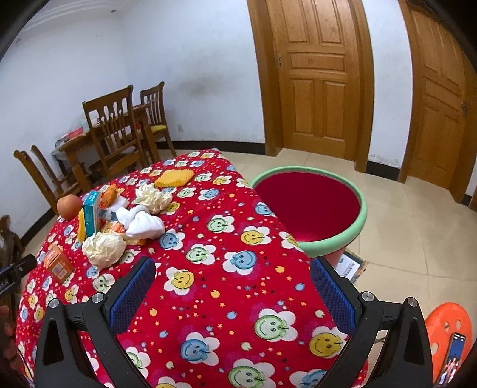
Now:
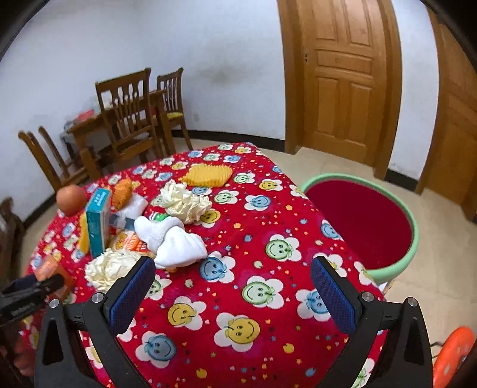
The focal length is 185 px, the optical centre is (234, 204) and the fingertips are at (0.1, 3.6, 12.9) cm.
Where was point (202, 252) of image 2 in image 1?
[159, 226]
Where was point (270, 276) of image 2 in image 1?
[208, 243]
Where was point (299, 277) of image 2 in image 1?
[229, 243]
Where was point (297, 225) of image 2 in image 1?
[235, 207]
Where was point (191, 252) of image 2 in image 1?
[150, 225]
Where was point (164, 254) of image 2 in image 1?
[132, 227]
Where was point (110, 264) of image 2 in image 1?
[98, 239]
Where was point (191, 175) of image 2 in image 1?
[162, 178]
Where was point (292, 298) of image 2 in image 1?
[222, 257]
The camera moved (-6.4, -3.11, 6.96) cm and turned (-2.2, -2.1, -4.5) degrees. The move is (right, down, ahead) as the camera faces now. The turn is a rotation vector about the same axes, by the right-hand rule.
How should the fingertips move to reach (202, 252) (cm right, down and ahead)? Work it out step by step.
Same point in image 1: (159, 226)
Lens distortion: small
Corrected for the turn = (159, 226) rotated by (2.2, 2.1, 4.5) degrees = (166, 213)
Disparity in y = 213 - 252 = -39 px
Pixels from centre = 213 - 204 = 9 px
Depth = (focal length · move down - pixels from centre · move ahead) / disparity = (185 · (-3.11) - 9 · 6.96) / (-39) = (-575.35 - 62.64) / (-39) = -637.99 / (-39) = 16.4 cm
Right of the camera ≈ -2.9 cm
Down from the camera ≈ 4.5 cm
Offset = (right, down, depth) - fingertips = (-2.9, 4.5, 16.4) - (0.1, 3.6, 12.9) = (-3.0, 0.9, 3.5) cm
Between the fingers? no
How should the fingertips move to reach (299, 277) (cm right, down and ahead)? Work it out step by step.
Same point in image 1: (229, 243)
Lens distortion: too large to triangulate
Depth by eye ≈ 16.1 cm
Right of the camera ≈ 6.3 cm
Down from the camera ≈ 7.1 cm
Offset = (right, down, depth) - fingertips = (6.3, 7.1, 16.1) - (0.1, 3.6, 12.9) = (6.2, 3.5, 3.2) cm
Between the fingers? no
